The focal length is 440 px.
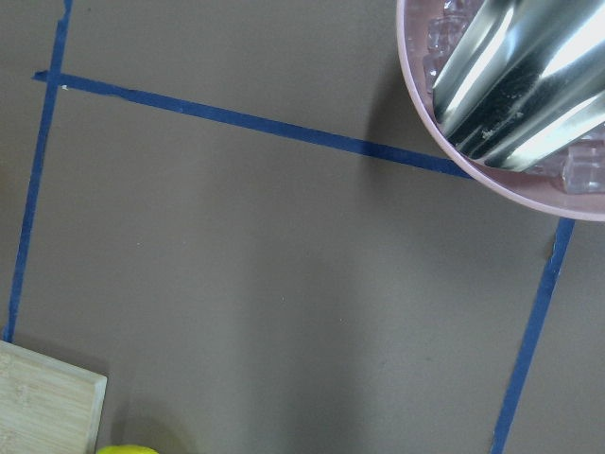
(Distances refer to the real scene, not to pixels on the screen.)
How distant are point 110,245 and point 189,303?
8.1 cm

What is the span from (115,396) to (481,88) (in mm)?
358

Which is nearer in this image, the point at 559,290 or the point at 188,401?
the point at 559,290

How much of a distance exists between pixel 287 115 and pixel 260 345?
7.01 inches

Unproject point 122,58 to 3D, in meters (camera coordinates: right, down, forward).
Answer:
(-0.142, -0.131, 0.342)

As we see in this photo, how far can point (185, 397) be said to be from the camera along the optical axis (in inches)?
14.01

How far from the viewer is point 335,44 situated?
1.035ft

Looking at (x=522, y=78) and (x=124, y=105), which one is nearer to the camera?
(x=522, y=78)

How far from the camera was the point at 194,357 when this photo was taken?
13.86 inches

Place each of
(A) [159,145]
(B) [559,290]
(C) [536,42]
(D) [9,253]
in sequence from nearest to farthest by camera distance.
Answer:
(C) [536,42] → (B) [559,290] → (A) [159,145] → (D) [9,253]

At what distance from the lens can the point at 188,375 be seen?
354mm

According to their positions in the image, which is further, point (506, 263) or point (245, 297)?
point (245, 297)

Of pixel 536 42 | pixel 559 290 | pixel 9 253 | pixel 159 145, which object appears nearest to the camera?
pixel 536 42

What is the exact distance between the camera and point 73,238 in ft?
1.19

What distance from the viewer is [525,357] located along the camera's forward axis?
1.022ft

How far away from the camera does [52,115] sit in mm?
355

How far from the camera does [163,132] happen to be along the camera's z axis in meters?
0.34

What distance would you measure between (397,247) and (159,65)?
229 mm

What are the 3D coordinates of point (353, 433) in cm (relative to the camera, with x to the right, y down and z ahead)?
(3.8, 16.0, 33.6)

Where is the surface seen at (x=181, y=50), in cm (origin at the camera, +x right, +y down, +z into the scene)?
(-9.4, -13.4, 33.4)

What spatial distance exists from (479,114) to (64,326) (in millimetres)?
356

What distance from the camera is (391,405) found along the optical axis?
0.33 metres

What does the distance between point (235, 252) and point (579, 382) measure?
0.27 m
